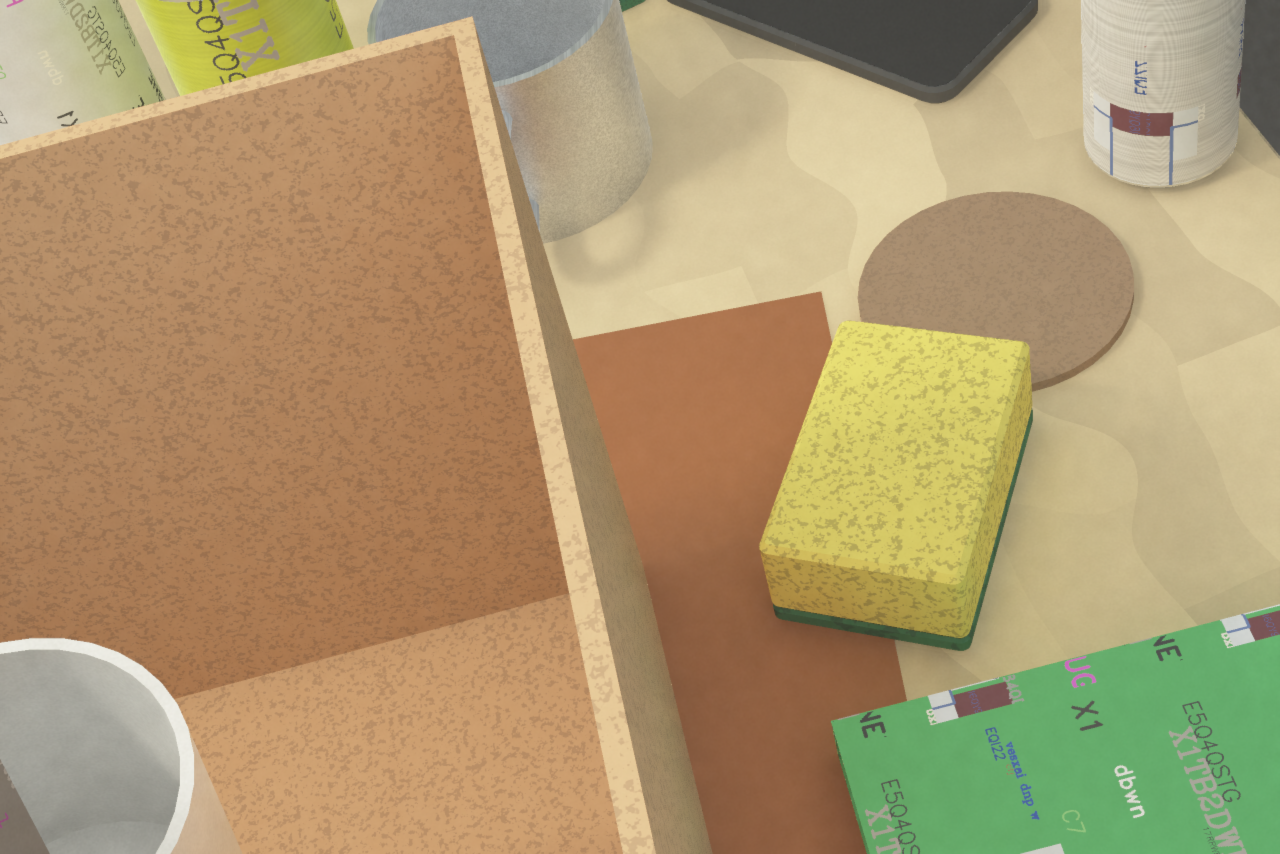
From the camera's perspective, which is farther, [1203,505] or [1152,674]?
[1203,505]

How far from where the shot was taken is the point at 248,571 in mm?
587

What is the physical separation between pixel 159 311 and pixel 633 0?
0.36 m

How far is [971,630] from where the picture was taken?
0.58m

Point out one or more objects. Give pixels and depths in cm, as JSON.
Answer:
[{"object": "sponge", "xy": [900, 484], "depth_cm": 58.4}]

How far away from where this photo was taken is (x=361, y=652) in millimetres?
623

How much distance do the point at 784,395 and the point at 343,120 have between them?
0.23 meters

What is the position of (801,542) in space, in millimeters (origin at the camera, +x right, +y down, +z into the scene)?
(47, 34, 577)

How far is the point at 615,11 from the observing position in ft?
2.30

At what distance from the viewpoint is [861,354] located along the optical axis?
619 mm

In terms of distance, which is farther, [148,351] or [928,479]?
[928,479]

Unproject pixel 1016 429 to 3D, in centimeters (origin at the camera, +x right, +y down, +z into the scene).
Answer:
(11.6, 0.1, 60.9)

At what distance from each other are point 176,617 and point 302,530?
2.07 inches

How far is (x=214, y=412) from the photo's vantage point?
53.6 cm

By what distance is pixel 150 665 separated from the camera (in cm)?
61.0

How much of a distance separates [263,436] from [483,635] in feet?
0.36

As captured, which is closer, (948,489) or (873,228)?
(948,489)

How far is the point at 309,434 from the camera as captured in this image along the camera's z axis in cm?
54.9
